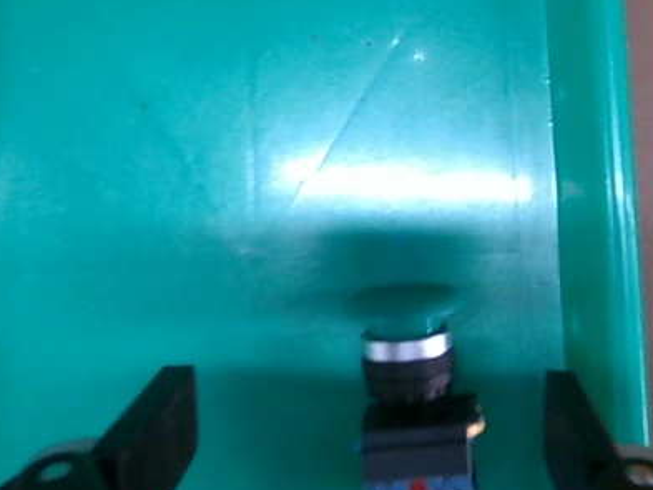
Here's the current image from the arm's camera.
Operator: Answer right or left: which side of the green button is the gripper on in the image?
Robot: left
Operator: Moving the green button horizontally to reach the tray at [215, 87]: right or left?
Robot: left
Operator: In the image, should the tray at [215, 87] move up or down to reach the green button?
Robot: down
